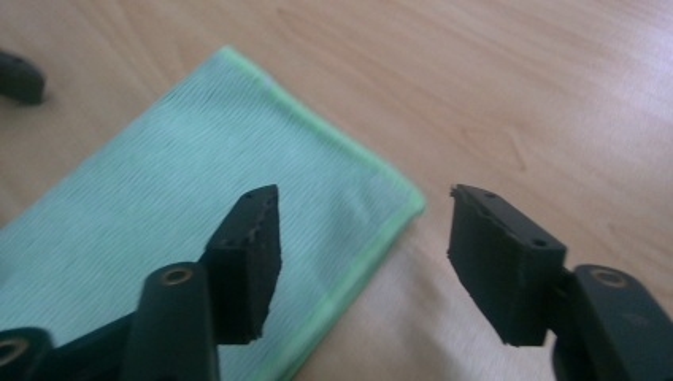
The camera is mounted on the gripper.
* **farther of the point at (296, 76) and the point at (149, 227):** The point at (296, 76).
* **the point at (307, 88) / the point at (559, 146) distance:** 11.9cm.
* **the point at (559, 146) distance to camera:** 15.1cm.
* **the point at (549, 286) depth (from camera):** 7.1cm.
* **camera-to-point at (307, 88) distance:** 17.1cm.
